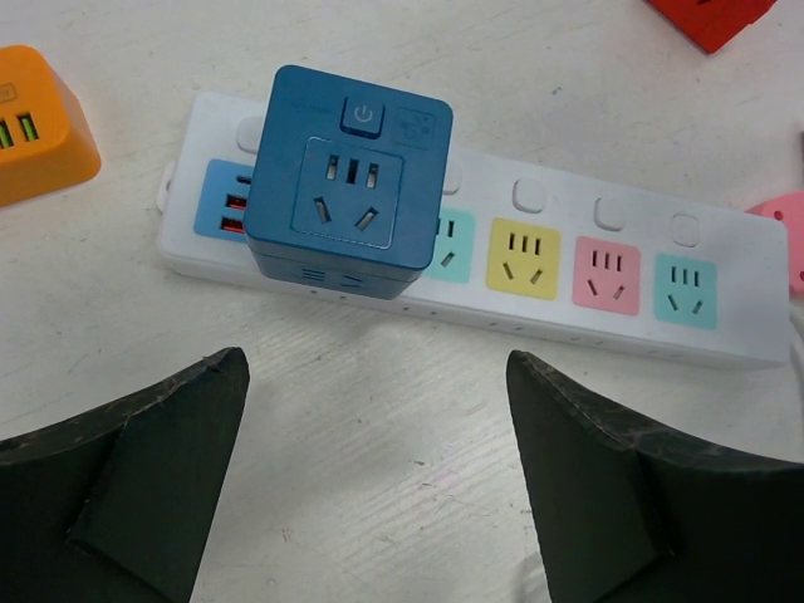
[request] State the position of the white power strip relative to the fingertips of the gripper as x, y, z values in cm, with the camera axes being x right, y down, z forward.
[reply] (17.7, -0.2, 8.9)
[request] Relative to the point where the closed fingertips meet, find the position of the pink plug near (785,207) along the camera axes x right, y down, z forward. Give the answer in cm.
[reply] (22.6, -7.2, 12.5)
